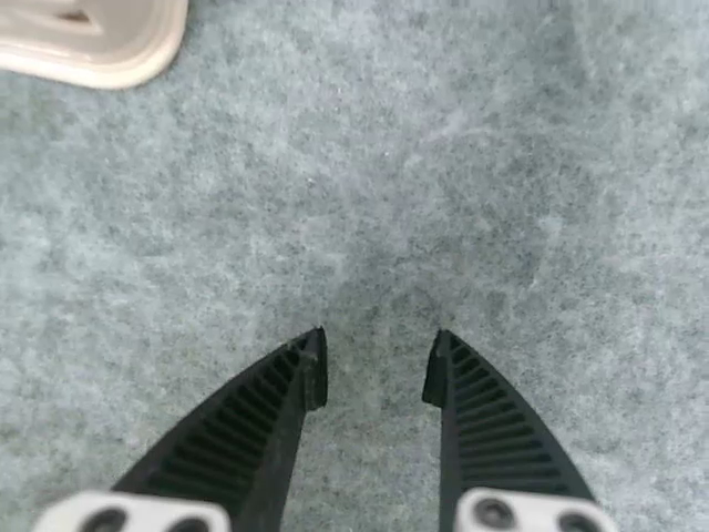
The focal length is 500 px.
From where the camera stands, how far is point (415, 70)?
0.436 ft

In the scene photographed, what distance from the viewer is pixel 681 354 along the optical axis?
0.153m

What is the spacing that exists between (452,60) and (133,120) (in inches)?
3.26

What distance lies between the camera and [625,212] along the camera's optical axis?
0.145 metres

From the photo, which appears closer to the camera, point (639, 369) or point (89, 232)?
point (89, 232)

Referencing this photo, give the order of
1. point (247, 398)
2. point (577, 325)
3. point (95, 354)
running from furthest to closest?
1. point (577, 325)
2. point (95, 354)
3. point (247, 398)

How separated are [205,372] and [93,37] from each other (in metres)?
0.081

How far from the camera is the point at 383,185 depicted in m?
0.133

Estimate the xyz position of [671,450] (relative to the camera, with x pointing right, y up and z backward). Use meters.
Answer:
(0.098, -0.058, -0.154)

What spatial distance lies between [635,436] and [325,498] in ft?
0.309

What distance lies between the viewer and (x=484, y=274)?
13.9 cm

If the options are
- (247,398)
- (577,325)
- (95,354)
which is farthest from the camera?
(577,325)

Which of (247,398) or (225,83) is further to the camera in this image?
(225,83)

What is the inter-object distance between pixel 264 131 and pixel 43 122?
0.051 metres

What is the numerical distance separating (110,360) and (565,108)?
0.451 ft

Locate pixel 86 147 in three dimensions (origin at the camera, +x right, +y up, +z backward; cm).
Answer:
(-6.3, 2.7, -12.1)

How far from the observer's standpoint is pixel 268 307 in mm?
130

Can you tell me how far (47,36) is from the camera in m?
0.104

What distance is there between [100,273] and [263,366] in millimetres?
48

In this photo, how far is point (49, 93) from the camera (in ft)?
0.389

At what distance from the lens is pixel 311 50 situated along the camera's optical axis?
0.128 m

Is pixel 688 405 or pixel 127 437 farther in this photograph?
pixel 688 405

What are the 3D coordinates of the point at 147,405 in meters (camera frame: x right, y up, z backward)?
(-0.051, -0.037, -0.128)
